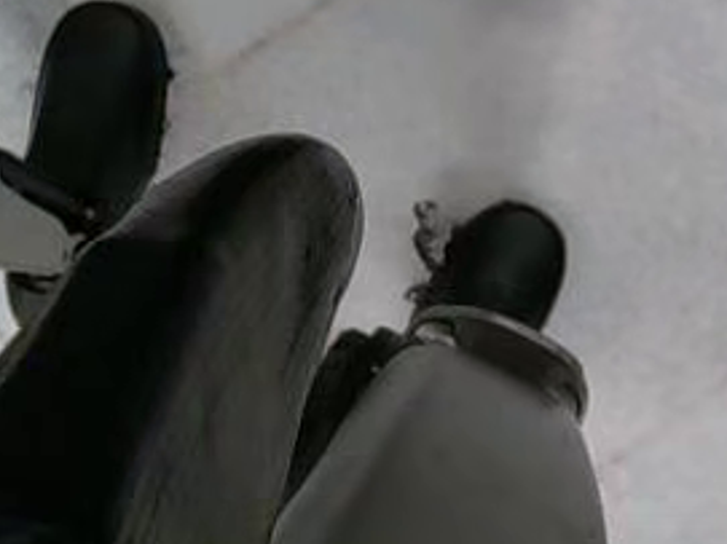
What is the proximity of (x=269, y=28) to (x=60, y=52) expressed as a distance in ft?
0.37

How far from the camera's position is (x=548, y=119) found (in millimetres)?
617

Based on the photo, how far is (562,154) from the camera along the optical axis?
2.038ft

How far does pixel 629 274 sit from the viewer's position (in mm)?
632

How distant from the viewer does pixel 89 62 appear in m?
0.62

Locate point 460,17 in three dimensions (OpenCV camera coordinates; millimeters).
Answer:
(54, -145, 611)

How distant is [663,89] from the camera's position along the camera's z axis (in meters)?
0.61

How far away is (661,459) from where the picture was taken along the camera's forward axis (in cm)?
65.3

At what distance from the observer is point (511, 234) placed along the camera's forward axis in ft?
2.03

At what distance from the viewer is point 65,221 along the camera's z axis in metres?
0.57

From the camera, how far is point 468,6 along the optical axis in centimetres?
60.9

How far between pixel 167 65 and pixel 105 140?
0.184ft

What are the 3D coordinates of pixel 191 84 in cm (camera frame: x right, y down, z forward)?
(-9.6, -10.8, 63.7)

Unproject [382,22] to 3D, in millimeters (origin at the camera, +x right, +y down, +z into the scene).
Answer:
(10, -142, 617)
